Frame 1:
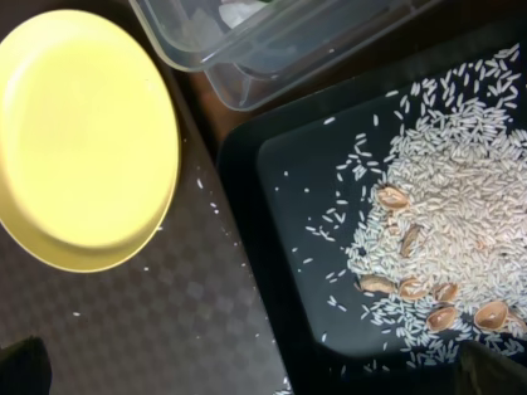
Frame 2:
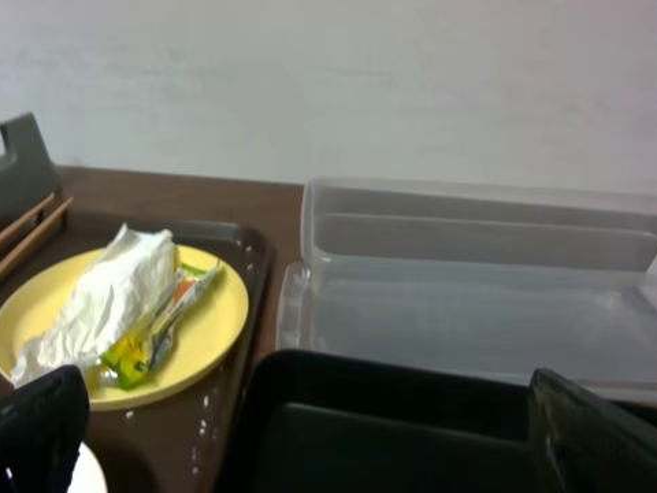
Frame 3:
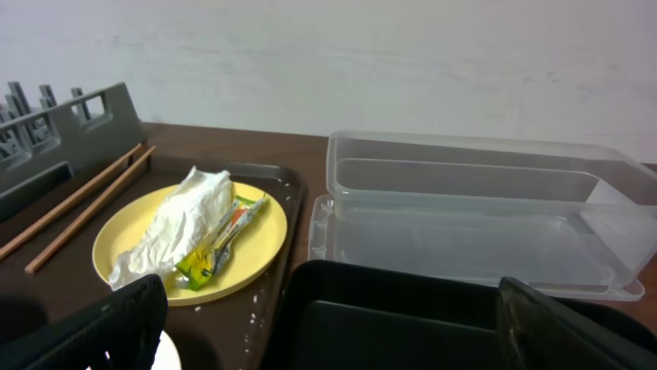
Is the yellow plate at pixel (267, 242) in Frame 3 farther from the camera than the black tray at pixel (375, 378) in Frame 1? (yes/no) yes
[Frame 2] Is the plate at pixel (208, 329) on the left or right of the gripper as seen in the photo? left
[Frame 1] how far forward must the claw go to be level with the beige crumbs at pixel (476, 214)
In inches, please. 5.4
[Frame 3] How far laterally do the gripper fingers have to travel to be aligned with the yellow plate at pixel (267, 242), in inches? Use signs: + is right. -2.5
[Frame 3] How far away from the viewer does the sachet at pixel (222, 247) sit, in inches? 12.9
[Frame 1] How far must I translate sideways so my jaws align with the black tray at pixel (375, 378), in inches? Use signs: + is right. 3.3
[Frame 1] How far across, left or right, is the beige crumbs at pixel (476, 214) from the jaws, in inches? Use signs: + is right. 5.0
